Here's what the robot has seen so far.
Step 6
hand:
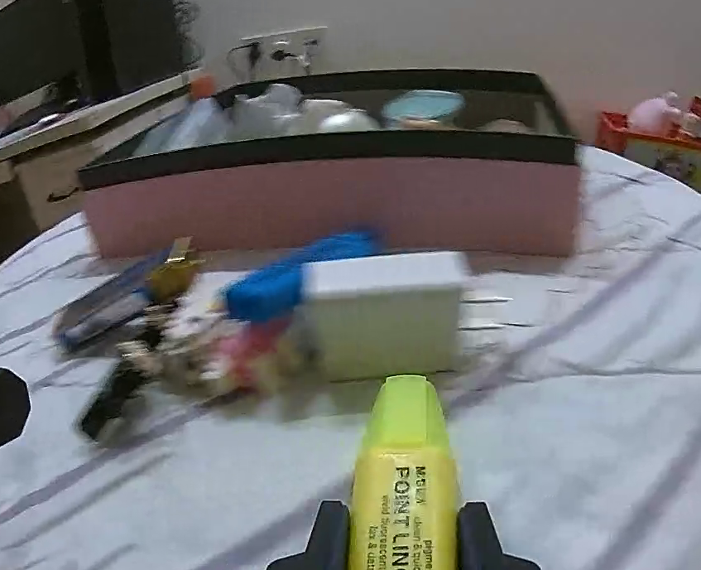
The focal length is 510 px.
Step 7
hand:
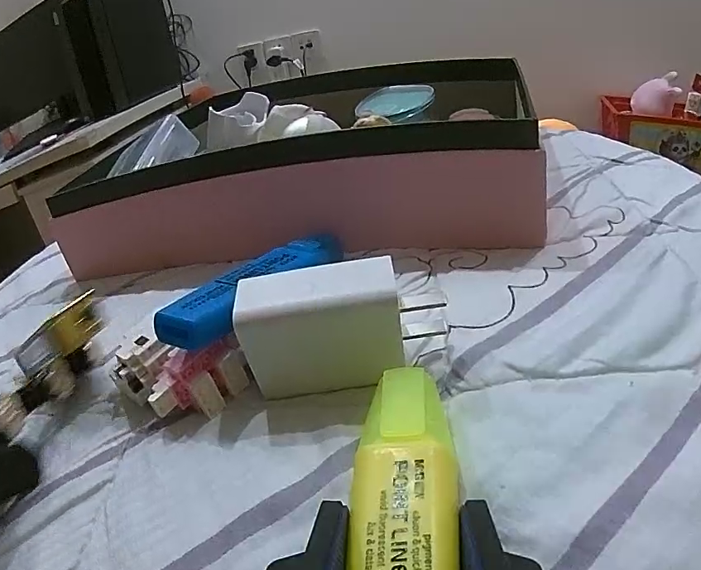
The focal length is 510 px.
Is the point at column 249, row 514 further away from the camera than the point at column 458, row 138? no
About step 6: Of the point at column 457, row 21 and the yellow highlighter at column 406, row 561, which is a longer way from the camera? the point at column 457, row 21
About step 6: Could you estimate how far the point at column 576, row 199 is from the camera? roughly 211 mm
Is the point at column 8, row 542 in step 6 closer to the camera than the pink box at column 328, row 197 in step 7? yes
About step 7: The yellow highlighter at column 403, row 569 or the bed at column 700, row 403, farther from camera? the bed
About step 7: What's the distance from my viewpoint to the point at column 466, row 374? roughly 150 mm
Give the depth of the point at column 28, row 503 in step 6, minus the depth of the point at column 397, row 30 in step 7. -1088 mm
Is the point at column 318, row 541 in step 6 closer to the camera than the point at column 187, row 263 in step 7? yes
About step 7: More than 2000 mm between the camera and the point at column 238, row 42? no
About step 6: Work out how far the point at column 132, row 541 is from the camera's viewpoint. roughly 118 mm
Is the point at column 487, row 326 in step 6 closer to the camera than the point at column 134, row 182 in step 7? yes
